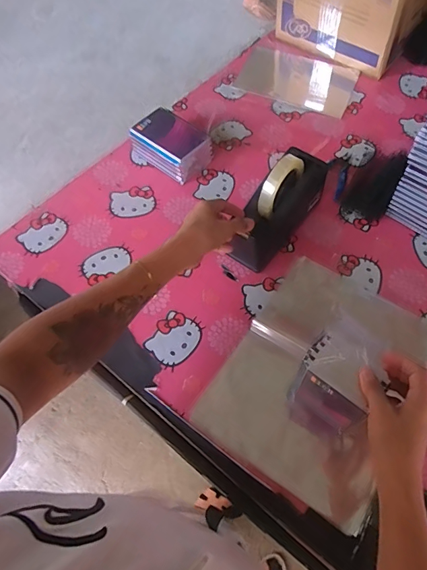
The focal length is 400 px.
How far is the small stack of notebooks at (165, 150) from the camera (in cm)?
76.7
